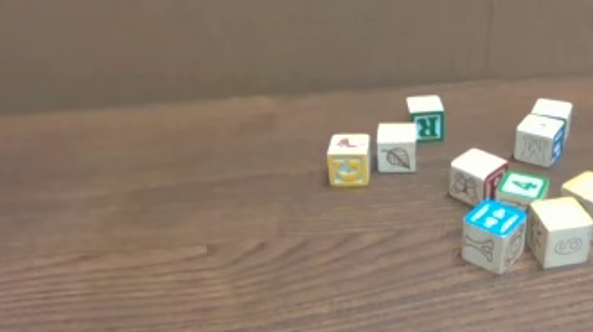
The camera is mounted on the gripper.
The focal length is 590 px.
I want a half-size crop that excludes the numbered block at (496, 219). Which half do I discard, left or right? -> right
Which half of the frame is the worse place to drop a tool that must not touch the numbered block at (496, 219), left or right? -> right
